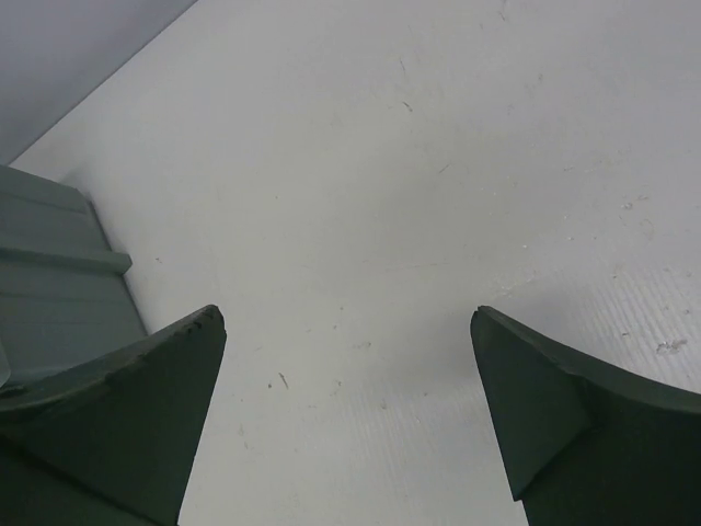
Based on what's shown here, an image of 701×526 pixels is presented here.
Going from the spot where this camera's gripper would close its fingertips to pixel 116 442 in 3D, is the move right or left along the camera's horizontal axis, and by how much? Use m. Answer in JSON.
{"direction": "left", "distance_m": 0.044}

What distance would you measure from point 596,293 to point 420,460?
6.81 inches

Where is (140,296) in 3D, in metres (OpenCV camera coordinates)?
(-0.240, 0.034, 0.482)

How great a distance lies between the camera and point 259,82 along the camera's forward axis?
1.471 feet

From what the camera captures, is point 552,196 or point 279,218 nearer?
point 552,196

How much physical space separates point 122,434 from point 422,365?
0.266 m

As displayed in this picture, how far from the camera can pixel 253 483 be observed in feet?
1.241

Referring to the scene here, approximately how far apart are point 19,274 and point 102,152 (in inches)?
9.29

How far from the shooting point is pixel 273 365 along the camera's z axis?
387 mm

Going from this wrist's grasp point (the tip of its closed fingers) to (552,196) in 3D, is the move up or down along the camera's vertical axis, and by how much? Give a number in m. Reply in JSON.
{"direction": "up", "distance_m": 0.067}

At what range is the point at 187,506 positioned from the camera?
40.8 cm

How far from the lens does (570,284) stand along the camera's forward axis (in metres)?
0.289

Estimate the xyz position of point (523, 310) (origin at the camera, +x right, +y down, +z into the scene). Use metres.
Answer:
(0.120, 0.031, 0.300)

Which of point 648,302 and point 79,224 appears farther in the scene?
point 79,224

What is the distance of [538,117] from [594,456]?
295 mm

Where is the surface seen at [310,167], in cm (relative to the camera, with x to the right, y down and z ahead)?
(-3.9, -9.3, 40.1)

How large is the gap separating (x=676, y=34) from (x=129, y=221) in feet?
1.788

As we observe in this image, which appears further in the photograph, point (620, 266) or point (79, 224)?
point (79, 224)

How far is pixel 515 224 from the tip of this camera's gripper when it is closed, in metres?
0.208

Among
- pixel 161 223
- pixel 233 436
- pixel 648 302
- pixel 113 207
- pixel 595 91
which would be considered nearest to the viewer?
pixel 648 302

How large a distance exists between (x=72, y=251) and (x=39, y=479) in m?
0.450

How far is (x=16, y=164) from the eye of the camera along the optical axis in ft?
2.120

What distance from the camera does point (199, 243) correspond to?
1.483 feet

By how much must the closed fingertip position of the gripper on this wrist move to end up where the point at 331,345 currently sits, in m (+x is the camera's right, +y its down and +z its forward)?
(-0.016, 0.050, 0.214)

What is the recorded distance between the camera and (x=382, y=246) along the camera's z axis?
0.357 meters

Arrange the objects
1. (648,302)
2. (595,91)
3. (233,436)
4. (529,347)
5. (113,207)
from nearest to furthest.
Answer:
(529,347)
(648,302)
(595,91)
(233,436)
(113,207)

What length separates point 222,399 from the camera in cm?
40.8
